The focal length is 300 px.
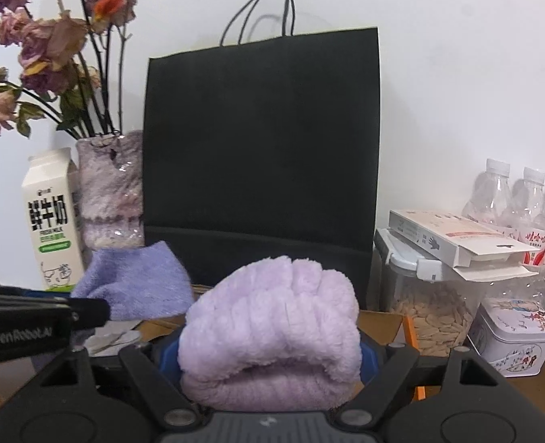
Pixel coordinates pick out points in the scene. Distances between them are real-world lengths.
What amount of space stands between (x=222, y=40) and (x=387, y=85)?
0.726ft

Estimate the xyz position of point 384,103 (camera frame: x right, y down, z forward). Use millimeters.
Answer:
(135, -148, 330)

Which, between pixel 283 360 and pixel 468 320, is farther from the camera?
pixel 468 320

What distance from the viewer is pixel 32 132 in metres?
0.492

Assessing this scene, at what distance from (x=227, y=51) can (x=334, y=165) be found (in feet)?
0.514

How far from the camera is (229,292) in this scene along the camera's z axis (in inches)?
4.90

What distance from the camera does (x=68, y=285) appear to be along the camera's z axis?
334 millimetres

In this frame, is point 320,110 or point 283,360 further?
point 320,110

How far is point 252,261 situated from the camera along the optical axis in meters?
0.294

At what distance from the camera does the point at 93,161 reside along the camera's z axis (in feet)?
0.997

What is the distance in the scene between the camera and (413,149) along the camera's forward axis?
334 millimetres

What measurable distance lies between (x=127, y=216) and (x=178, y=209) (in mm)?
72

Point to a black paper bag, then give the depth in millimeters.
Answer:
(264, 162), 271 millimeters

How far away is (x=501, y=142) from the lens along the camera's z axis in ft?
0.962

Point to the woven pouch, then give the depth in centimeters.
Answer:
(135, 285), 18.6 centimeters

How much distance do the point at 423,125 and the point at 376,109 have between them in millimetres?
149

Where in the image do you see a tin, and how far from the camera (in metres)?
(514, 339), 0.214 metres

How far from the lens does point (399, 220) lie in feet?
1.005

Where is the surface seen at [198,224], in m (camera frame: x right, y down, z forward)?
(-0.077, 0.003, 0.307)

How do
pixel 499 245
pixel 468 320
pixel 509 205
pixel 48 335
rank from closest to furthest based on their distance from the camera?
pixel 48 335 < pixel 499 245 < pixel 468 320 < pixel 509 205
